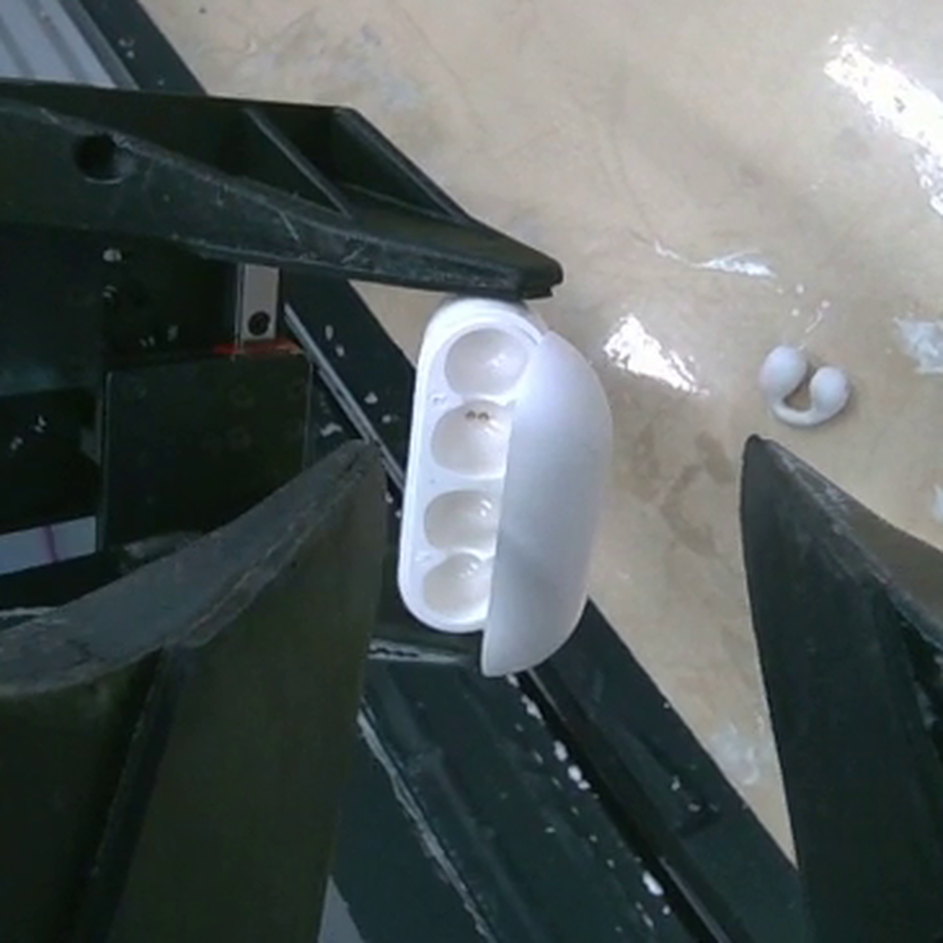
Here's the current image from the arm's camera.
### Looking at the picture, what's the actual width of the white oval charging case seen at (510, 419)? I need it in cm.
3.6

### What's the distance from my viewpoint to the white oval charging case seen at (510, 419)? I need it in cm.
17.8

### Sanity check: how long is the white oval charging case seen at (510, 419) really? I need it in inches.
2.6

